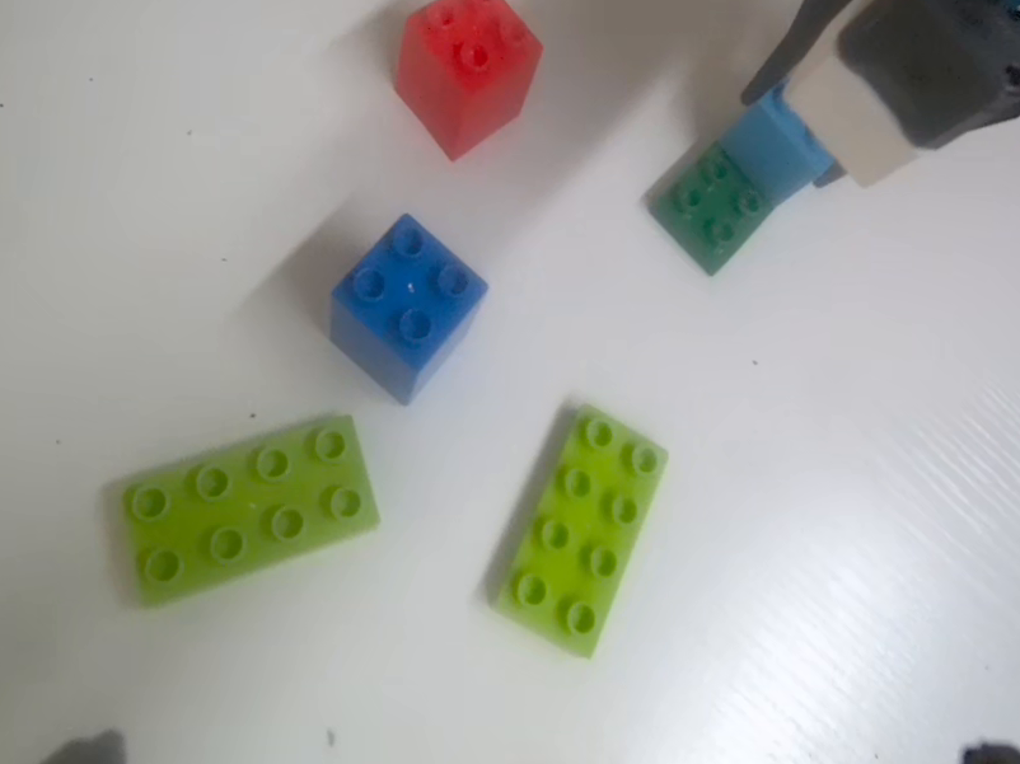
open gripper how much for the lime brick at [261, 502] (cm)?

I'd put it at 3 centimeters.

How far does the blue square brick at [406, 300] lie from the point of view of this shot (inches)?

Estimated at 9 inches.

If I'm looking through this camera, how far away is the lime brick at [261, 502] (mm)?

I'd say 231 millimeters.

